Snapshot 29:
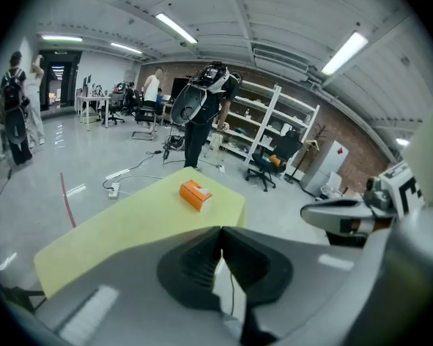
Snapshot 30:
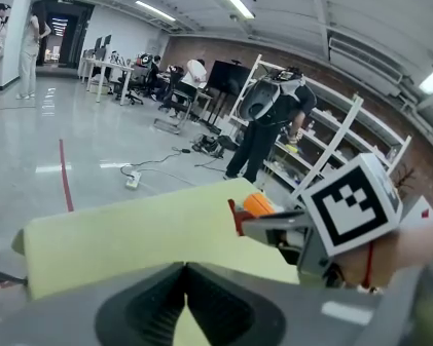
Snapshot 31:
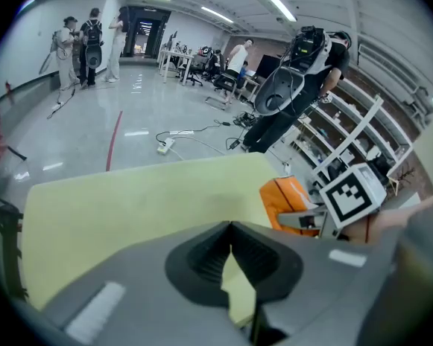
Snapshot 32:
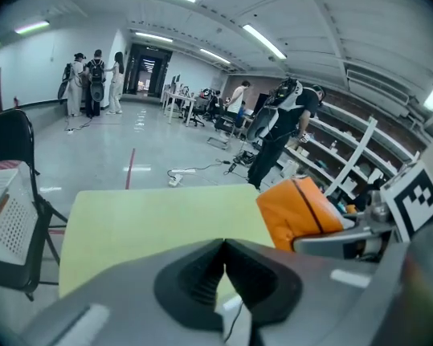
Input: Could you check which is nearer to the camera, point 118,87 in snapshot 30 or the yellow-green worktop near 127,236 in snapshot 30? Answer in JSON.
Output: {"result": "yellow-green worktop near 127,236 in snapshot 30"}
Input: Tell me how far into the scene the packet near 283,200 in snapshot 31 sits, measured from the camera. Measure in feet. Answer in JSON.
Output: {"result_ft": 0.7}
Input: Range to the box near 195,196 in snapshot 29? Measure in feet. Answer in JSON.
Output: {"result_ft": 1.7}
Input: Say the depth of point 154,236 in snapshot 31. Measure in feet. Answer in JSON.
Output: {"result_ft": 0.7}
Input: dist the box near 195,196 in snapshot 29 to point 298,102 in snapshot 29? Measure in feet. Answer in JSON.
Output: {"result_ft": 9.1}
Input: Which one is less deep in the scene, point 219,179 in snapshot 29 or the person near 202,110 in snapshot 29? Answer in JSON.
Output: {"result": "person near 202,110 in snapshot 29"}
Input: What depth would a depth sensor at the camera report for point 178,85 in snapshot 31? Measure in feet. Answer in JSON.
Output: {"result_ft": 7.3}
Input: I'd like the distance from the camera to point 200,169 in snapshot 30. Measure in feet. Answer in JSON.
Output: {"result_ft": 5.7}
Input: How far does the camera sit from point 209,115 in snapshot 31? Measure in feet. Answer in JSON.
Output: {"result_ft": 5.3}
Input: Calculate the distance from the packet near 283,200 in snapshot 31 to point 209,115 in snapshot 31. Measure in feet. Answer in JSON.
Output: {"result_ft": 5.7}
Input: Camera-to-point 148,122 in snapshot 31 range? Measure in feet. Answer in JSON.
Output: {"result_ft": 3.6}
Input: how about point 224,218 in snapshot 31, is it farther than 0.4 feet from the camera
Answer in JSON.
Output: {"result": true}
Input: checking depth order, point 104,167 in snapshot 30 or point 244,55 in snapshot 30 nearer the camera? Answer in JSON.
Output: {"result": "point 104,167 in snapshot 30"}
